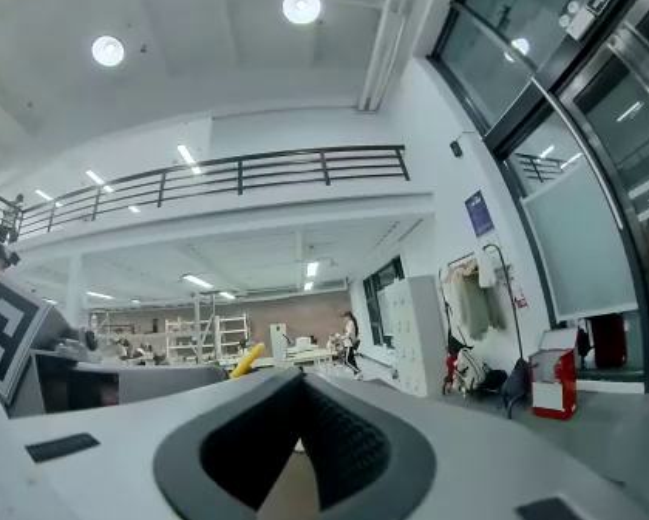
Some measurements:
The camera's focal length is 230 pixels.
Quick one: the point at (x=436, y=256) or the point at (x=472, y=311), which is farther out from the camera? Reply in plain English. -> The point at (x=436, y=256) is deeper.
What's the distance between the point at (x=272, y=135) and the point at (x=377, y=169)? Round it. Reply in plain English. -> About 169 centimeters.
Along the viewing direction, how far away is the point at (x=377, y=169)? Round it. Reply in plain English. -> Somewhere near 328 centimeters.
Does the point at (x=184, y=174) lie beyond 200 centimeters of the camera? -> Yes.
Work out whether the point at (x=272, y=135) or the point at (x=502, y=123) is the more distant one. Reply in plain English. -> The point at (x=272, y=135), by depth.
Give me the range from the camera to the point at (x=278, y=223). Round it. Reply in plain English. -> It's about 269 centimeters away.
